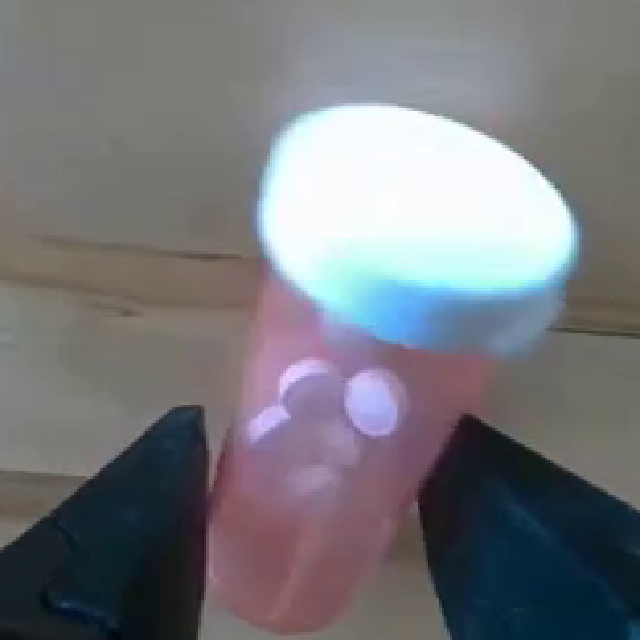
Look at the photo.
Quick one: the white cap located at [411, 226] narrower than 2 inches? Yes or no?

Yes

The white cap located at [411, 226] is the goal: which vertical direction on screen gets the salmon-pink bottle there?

Up

